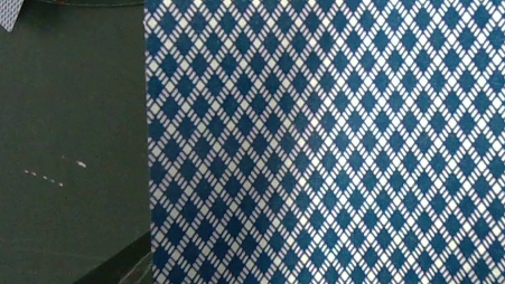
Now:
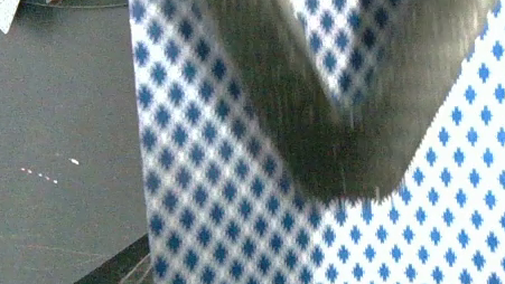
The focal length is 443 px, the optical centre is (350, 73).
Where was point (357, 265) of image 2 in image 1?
moved
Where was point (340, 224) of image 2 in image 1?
moved
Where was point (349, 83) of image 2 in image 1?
moved
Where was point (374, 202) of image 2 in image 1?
moved
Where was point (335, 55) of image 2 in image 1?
moved
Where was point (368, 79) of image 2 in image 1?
moved
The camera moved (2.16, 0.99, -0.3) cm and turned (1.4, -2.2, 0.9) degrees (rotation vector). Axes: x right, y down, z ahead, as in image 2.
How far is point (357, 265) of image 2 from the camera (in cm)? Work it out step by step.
In image 1: it moved, so can't triangulate
Depth by eye ≈ 6.8 cm
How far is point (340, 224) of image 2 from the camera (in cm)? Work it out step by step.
In image 1: it moved, so can't triangulate
Depth by eye ≈ 6.7 cm
